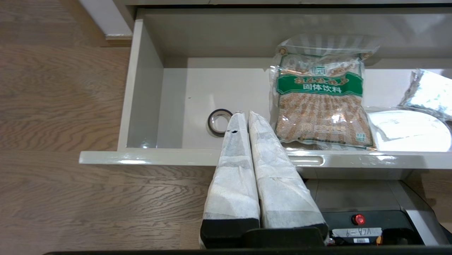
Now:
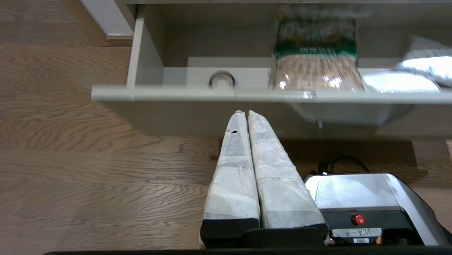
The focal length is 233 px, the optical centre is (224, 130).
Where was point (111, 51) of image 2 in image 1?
[111, 51]
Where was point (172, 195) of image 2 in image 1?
[172, 196]
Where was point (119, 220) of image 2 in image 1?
[119, 220]
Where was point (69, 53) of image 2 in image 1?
[68, 53]
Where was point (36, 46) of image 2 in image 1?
[35, 46]
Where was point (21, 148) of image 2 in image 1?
[21, 149]
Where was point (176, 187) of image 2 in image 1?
[176, 187]
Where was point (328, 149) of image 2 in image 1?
hidden
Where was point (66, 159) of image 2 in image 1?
[66, 160]
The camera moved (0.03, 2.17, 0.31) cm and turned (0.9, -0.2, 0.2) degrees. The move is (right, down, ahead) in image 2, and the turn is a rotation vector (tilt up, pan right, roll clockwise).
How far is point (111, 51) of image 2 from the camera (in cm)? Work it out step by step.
Match in image 1: (111, 51)
Lens distortion: small
Without the rotation = (111, 51) rotated by (-0.9, 0.2, -0.2) degrees = (112, 56)
Disparity in y = 56 - 51 = 5 px, too small to triangulate
Depth by eye ≈ 108.9 cm
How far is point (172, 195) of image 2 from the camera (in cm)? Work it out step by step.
Match in image 1: (172, 196)
Lens distortion: small
Without the rotation = (172, 196) rotated by (-0.9, 0.2, -0.2) degrees = (173, 200)
Disparity in y = 200 - 195 = 5 px, too small to triangulate
Depth by eye ≈ 88.6 cm
